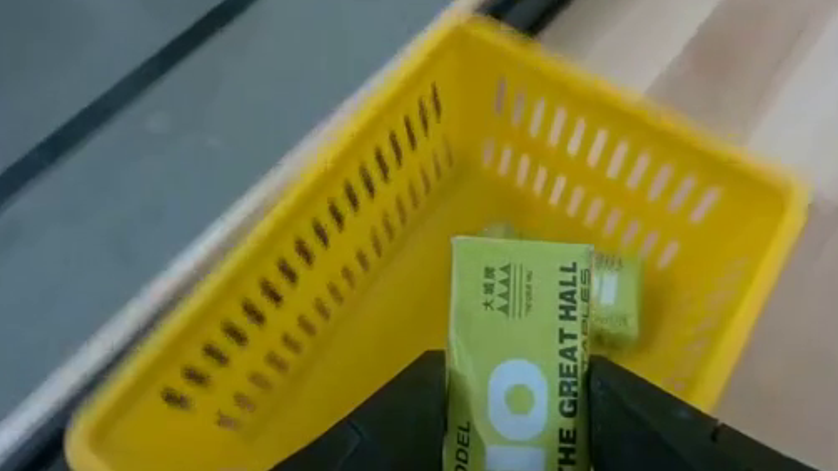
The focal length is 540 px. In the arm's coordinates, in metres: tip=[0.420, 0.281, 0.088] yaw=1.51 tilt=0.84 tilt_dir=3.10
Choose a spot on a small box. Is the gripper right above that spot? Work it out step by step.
Small box: pixel (518, 378)
Going straight down, the gripper lands at: (515, 377)
Offset right in the image ≈ 0.000 m
Offset up in the image ≈ -0.004 m
Image right, in the arm's axes = (cos(yaw), sin(yaw)) = (cos(1.51), sin(1.51)) = (0.061, 0.998)
Image up, in the arm's axes = (-sin(yaw), cos(yaw)) = (-0.998, 0.061)
Move = offset right · image right + offset up · image up = 0.000 · (0.061, 0.998) + (-0.004) · (-0.998, 0.061) = (0.004, 0.000) m
Goal = tip + move = (0.420, 0.281) + (0.004, 0.000) = (0.424, 0.281) m
Distance to move = √(0.004² + 0.000²) = 0.004 m
Lined up (within 0.02 m)? 0.004 < 0.02, so yes
